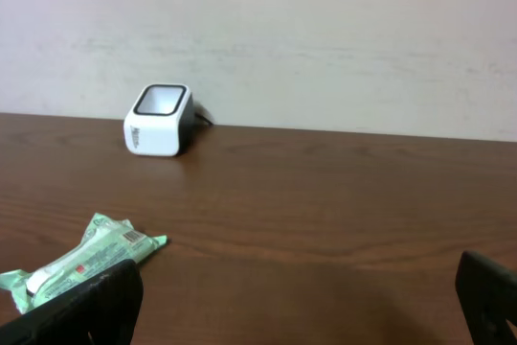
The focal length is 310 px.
how far till the fingertips are even with the packet
Give it in mm. Just the number.
=> 139
With respect to the gripper, is the scanner located on the left or on the right?
=> left
How far is the scanner in front of your fingers, counting only the direction they point? Give it in mm. Just the number.
=> 390
Is the packet sitting left or right of the fingertips?
=> left
